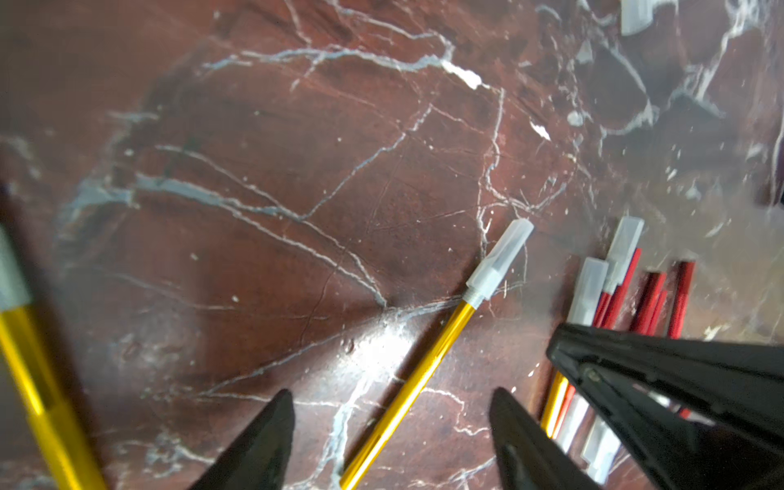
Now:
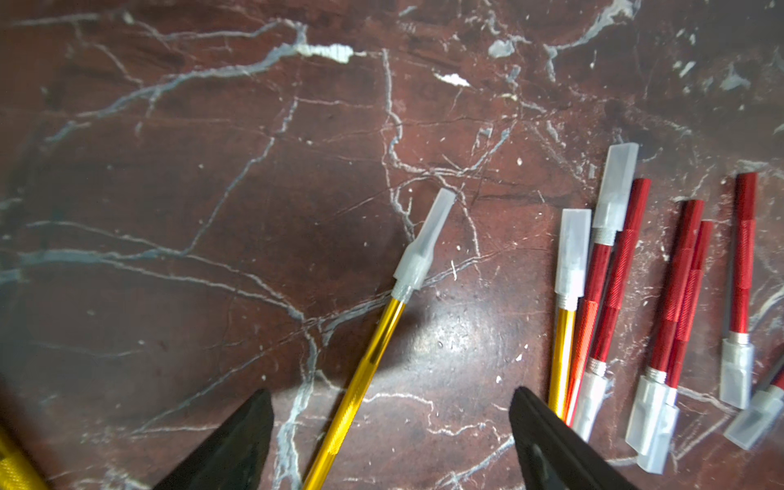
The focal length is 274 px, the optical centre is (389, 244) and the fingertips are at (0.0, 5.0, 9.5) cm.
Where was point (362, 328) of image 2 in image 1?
[428, 325]
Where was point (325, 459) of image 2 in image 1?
[376, 444]
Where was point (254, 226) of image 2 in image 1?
[368, 209]
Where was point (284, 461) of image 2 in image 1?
[333, 443]
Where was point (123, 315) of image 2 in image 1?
[225, 267]
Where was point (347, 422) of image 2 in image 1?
[403, 410]
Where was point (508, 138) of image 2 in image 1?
[564, 190]
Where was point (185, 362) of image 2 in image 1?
[272, 328]
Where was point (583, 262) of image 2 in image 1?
[595, 304]
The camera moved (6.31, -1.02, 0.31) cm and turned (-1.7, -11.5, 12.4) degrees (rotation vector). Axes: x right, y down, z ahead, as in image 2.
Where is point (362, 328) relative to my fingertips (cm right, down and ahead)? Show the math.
In image 1: (428, 325)
Lens distortion: small
Without the rotation = (428, 325) rotated by (1.7, 11.5, -12.4) degrees = (502, 304)
Disparity in x = 502 - 362 = 140 px
Pixels from centre = 502 - 389 = 113 px
Depth = (focal length × move right - pixels from centre × move ahead) / disparity = (274 × 6.31 - 113 × 0.31) / 140 = (1728.94 - 35.03) / 140 = 1693.91 / 140 = 12.1 cm
Right of the camera ≈ -1.2 cm
Down from the camera ≈ 3.5 cm
From the fingertips = (right, down, depth) - fingertips = (-1.2, 3.5, 12.1) - (0.0, 5.0, 9.5) = (-1.2, -1.5, 2.6) cm
Would the fingertips close on that exact spot? no
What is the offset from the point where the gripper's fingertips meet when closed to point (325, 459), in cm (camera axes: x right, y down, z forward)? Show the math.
In image 1: (376, 444)
Lens distortion: small
Without the rotation = (376, 444) rotated by (1.7, 11.5, -12.4) degrees = (474, 429)
Disparity in x = 474 - 325 = 149 px
Pixels from centre = 474 - 389 = 85 px
Depth = (focal length × move right - pixels from centre × move ahead) / disparity = (274 × 6.31 - 85 × 0.31) / 149 = (1728.94 - 26.35) / 149 = 1702.59 / 149 = 11.4 cm
Right of the camera ≈ -2.7 cm
Down from the camera ≈ 8.4 cm
From the fingertips = (right, down, depth) - fingertips = (-2.7, 8.4, 11.4) - (0.0, 5.0, 9.5) = (-2.7, 3.4, 1.9) cm
Would the fingertips close on that exact spot? no
